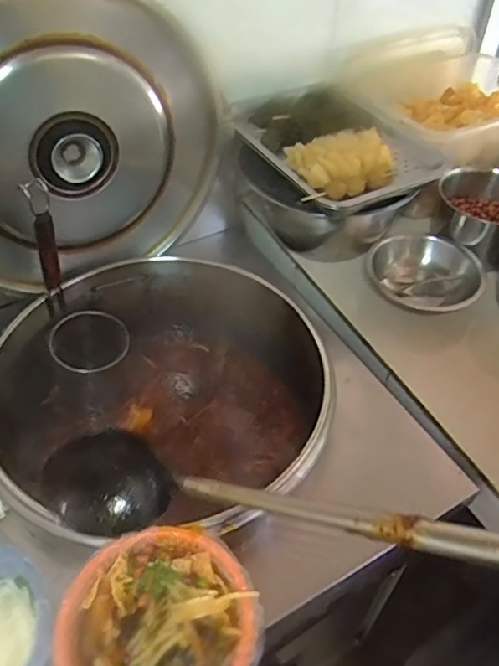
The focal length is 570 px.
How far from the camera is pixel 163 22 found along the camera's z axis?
2.492ft

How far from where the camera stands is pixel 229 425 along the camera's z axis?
87.4 centimetres

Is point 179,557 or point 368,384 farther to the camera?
point 368,384

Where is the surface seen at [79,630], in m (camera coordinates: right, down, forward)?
(-0.160, 0.281, 0.557)

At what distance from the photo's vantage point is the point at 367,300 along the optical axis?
95.5cm

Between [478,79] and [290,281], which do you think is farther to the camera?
[478,79]

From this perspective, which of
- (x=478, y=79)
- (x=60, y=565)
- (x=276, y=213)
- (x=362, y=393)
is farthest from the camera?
(x=478, y=79)

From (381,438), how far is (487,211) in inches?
22.59

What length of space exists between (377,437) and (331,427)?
2.46 inches

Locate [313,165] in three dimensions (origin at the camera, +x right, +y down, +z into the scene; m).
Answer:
(0.097, -0.254, 0.859)

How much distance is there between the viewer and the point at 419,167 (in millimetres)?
925

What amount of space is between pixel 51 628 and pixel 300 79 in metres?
1.05

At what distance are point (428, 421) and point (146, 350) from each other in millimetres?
480

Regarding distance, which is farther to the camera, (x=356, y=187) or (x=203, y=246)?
(x=203, y=246)

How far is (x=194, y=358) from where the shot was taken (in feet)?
3.38

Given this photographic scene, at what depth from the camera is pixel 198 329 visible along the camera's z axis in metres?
1.03

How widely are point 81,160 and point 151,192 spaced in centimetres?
12.6

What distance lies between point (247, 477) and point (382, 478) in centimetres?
21.0

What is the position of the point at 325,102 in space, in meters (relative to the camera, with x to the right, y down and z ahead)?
(0.131, -0.399, 0.979)

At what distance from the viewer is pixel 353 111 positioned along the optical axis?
0.99 m

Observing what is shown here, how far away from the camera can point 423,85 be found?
4.135ft

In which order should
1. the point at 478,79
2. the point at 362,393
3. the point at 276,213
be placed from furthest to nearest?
1. the point at 478,79
2. the point at 276,213
3. the point at 362,393

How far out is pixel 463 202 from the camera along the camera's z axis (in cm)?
110.5
